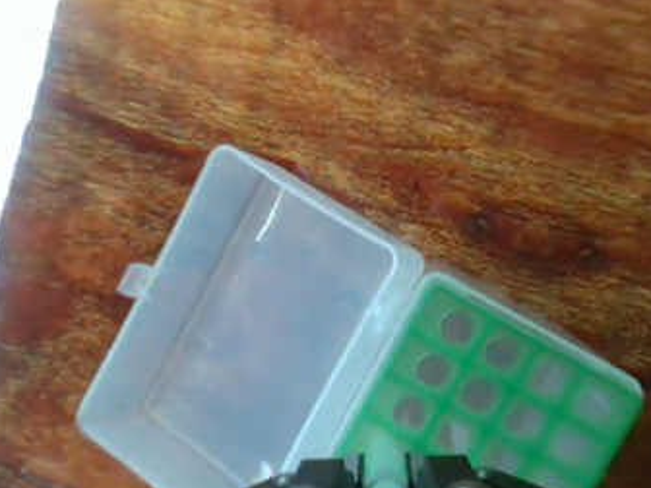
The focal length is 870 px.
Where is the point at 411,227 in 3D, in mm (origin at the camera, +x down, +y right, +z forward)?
(-8, 42, 427)

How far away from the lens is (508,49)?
0.415 meters

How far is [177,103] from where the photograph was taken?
17.10 inches

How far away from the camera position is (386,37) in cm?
42.1

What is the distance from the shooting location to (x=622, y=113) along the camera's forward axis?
41.1cm

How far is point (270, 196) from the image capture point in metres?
0.406

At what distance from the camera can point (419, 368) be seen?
0.294 meters

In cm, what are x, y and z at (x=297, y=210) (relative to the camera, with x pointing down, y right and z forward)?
(-1.6, -1.3, 41.0)

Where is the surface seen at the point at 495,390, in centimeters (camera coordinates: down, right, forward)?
(4.9, 5.7, 29.3)

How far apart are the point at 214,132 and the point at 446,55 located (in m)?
0.119

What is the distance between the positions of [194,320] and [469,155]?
0.498 ft

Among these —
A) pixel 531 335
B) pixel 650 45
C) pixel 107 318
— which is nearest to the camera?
pixel 531 335

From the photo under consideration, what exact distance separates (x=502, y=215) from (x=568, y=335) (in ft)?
0.219

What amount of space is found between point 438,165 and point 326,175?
0.055m

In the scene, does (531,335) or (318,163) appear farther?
(318,163)

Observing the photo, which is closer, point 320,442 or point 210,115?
point 320,442

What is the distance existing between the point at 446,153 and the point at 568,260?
79mm

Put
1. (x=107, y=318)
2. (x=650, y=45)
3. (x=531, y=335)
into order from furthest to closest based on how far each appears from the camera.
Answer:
(x=107, y=318) → (x=650, y=45) → (x=531, y=335)

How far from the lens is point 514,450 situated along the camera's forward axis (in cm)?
29.3

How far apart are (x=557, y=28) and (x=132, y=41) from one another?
0.674 feet

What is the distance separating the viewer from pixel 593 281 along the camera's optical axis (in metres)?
0.419

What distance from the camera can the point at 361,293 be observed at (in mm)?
413

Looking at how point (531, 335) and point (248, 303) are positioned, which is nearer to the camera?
point (531, 335)
